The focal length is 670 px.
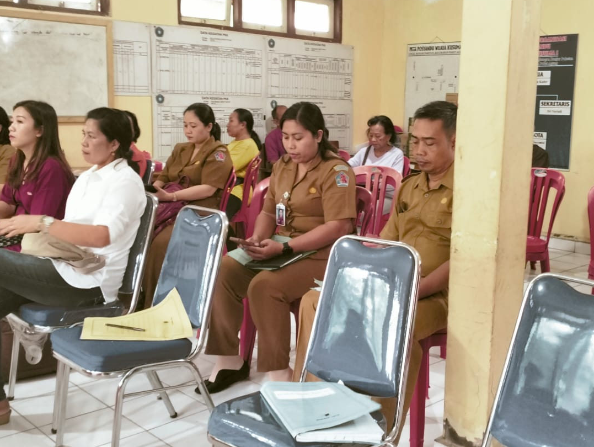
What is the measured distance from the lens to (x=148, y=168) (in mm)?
4339

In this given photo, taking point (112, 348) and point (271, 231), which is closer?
point (112, 348)

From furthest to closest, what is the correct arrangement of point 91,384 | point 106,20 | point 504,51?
point 106,20 → point 91,384 → point 504,51

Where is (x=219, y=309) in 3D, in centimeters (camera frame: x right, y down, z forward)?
(-33, 37, 294)

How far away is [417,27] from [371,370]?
19.3ft

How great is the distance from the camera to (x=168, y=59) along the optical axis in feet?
19.2

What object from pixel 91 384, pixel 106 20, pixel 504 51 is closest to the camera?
pixel 504 51

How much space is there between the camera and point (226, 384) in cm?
297

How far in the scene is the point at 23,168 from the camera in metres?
2.97

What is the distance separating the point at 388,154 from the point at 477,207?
3.30m

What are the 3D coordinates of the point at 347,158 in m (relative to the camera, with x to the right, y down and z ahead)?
(0.48, -0.61, 6.35)

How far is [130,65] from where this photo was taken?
5667 mm

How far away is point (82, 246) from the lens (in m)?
2.52

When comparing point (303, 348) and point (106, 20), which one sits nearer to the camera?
point (303, 348)

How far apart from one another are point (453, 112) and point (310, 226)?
83 centimetres

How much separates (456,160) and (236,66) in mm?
4470

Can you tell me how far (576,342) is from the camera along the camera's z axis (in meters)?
1.49

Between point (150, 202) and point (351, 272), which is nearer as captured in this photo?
point (351, 272)

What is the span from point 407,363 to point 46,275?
1.43 metres

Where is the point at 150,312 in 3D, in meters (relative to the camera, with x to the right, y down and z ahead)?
(-0.51, 0.31, 2.40)

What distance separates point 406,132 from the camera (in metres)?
7.32

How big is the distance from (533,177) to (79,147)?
3.51 meters

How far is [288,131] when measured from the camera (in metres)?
2.90
